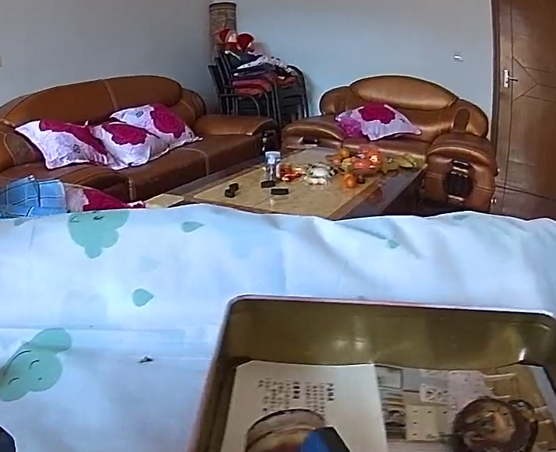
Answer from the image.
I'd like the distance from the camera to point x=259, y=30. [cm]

Depth: 438.1 centimetres.

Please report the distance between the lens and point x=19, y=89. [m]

Around 2.613 metres.

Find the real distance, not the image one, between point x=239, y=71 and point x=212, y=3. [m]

Estimated: 0.997 metres.

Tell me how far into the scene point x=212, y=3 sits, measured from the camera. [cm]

440.8 centimetres from the camera.

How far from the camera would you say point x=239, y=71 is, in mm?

The camera is 4035 millimetres from point x=239, y=71.

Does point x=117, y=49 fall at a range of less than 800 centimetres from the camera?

Yes

